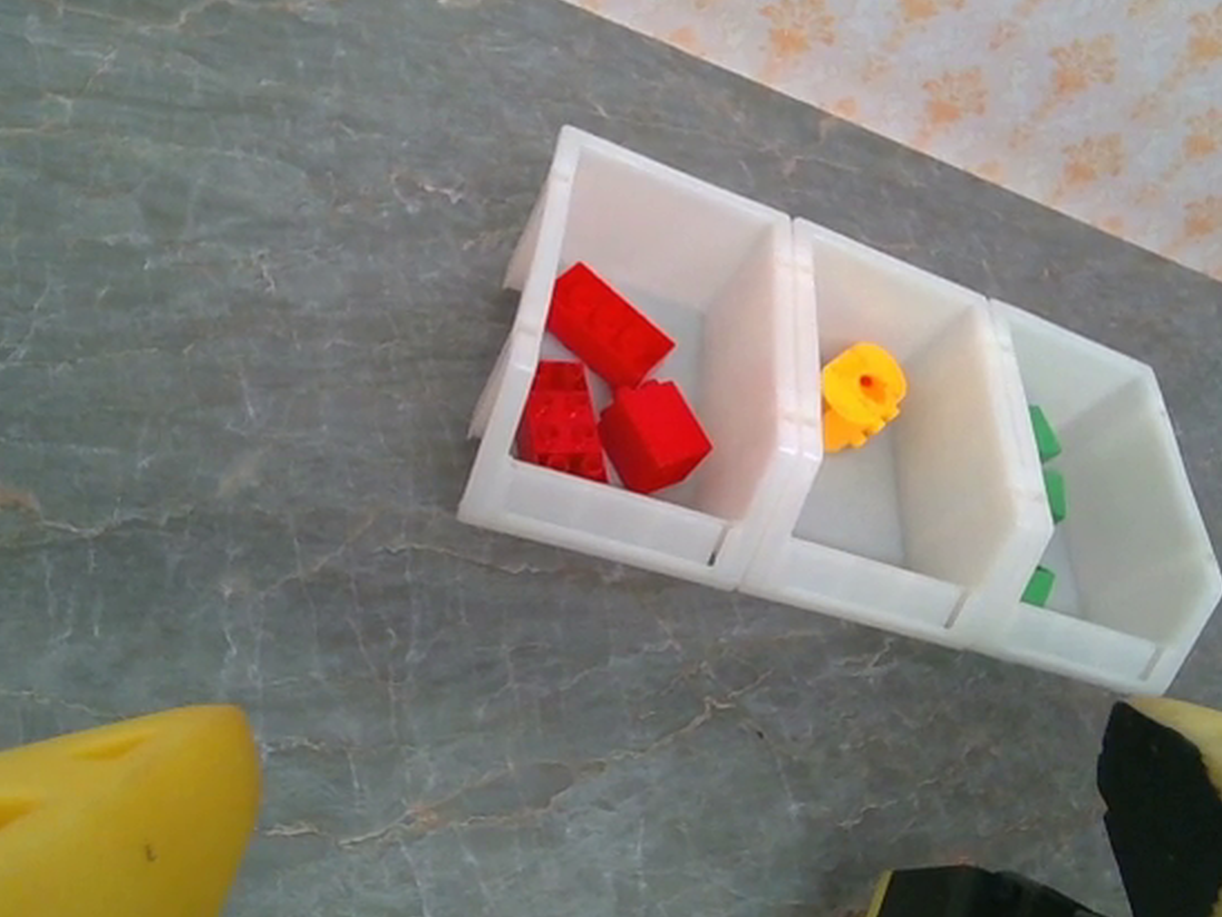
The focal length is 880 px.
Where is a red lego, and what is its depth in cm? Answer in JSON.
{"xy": [612, 338], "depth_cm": 42.1}
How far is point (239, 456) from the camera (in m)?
0.339
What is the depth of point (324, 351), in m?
0.378
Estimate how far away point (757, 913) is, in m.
0.330
